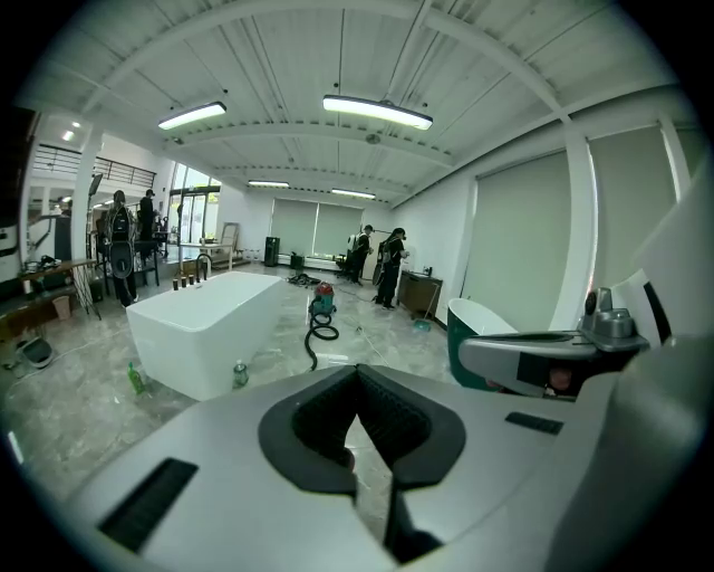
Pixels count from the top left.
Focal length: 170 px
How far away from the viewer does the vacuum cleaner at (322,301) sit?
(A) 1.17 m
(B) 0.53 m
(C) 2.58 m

C

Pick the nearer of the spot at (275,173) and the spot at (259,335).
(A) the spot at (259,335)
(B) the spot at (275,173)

A

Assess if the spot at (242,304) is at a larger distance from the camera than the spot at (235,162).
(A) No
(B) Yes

A

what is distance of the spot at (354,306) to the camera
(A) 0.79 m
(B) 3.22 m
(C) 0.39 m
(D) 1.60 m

B

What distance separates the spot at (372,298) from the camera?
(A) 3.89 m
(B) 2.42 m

A

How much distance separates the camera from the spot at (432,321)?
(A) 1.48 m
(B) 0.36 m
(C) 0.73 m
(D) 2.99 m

D

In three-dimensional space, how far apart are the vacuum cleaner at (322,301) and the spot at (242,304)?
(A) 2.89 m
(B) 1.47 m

B

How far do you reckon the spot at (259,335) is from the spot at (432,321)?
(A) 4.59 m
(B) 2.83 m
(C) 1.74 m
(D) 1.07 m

B

